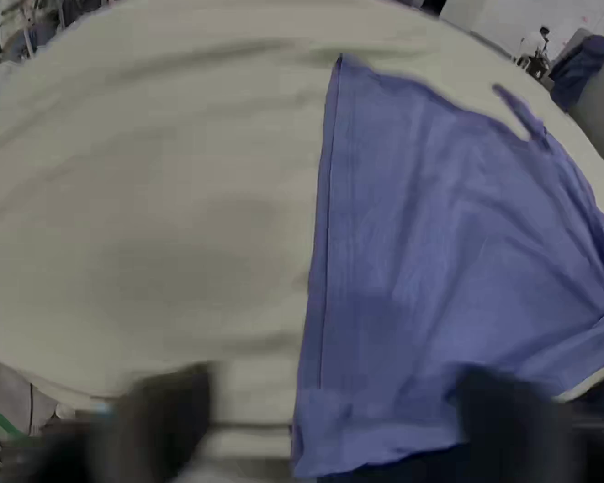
Operator: Along the viewing direction, how far away is the point at (173, 137) (inches)? Answer in JSON.
Robot: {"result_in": 7.4}
Operator: Find which of the point at (217, 220) and the point at (262, 361) lies farther from the camera. Answer in JSON.
Robot: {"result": "point at (217, 220)"}
Operator: Depth to the point at (169, 253), please. Measure in inches. Answer in JSON.
Robot: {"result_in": 5.9}
Operator: Can you tell how far the point at (253, 391) is from the camera (inches)? Answer in JSON.
Robot: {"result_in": 4.9}
Operator: Report the depth value at the point at (407, 119). Measure in inches. Answer in JSON.
Robot: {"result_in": 9.6}
Operator: Please report the distance between the lens and the point at (538, 127). Measure in inches. Answer in JSON.
Robot: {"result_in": 13.9}
